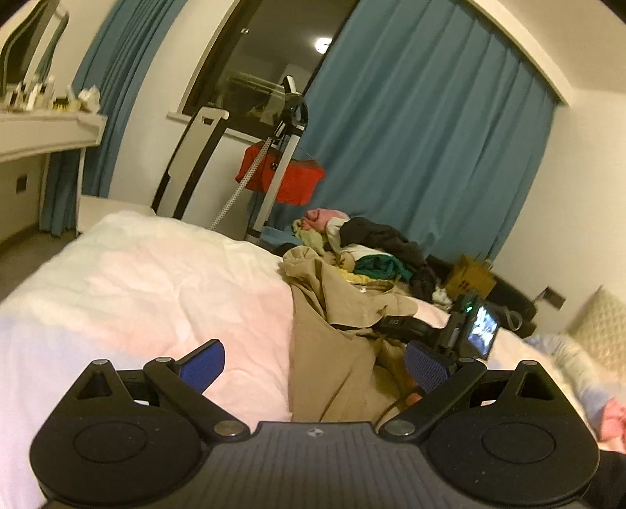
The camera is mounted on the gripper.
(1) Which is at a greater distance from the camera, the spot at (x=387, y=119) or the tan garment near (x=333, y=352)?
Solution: The spot at (x=387, y=119) is farther.
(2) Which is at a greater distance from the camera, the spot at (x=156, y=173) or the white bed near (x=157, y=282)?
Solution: The spot at (x=156, y=173) is farther.
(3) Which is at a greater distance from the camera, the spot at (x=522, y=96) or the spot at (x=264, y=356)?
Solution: The spot at (x=522, y=96) is farther.
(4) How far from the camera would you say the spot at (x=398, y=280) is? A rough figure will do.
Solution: Somewhere near 141 cm.
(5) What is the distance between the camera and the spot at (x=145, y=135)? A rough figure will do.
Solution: Maybe 136 cm.
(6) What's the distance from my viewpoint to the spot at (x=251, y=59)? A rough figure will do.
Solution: Its depth is about 139 cm.
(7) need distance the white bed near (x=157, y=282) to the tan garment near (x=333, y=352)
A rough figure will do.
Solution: They're about 27 cm apart.
